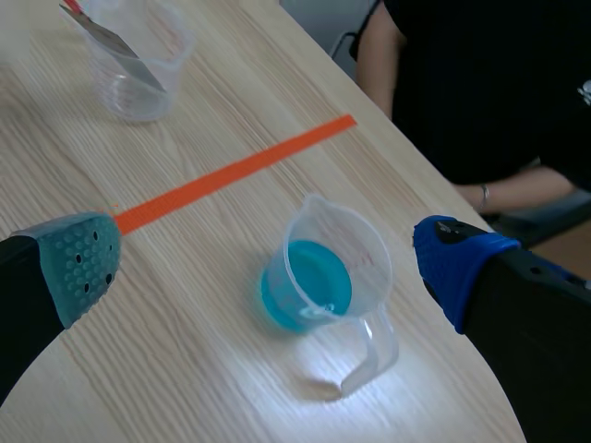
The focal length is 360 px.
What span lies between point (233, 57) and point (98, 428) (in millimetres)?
425

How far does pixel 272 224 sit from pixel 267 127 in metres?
0.133

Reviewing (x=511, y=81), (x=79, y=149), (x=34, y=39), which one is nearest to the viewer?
(x=79, y=149)

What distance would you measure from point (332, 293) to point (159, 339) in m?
0.151

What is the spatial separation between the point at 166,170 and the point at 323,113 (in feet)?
0.761

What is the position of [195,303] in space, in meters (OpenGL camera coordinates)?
(-0.088, -0.070, -0.301)

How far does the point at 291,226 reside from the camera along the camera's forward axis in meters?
0.282

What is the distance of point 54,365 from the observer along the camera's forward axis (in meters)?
0.243

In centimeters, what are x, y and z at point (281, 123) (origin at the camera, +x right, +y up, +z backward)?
(-2.4, 11.9, -44.6)

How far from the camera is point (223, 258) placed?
330 mm

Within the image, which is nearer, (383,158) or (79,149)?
(79,149)

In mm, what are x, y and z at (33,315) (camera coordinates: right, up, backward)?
(-60, -21, -80)

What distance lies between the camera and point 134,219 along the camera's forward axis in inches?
12.37

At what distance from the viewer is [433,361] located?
1.195ft

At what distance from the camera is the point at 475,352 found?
1.281ft

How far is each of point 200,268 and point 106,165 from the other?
0.130 m

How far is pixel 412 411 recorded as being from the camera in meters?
0.329

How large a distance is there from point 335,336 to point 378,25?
1.990ft

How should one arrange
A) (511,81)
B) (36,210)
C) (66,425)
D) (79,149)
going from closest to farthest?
(66,425)
(36,210)
(79,149)
(511,81)

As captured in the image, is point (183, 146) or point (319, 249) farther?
point (183, 146)

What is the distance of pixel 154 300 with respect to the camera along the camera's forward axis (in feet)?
0.947

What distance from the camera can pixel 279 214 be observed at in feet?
1.239

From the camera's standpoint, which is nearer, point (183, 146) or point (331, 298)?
point (331, 298)
